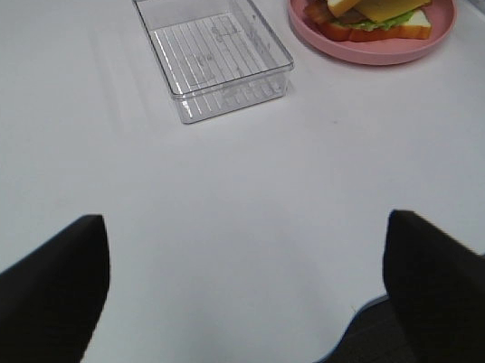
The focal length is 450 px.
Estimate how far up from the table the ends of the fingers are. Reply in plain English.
The fingertips are 0.244 m off the table.

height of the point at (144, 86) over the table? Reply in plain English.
The point at (144, 86) is 0.000 m above the table.

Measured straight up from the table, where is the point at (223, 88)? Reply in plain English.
Relative to the table, the height of the point at (223, 88) is 0.041 m.

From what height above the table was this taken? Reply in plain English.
The camera is 0.356 m above the table.

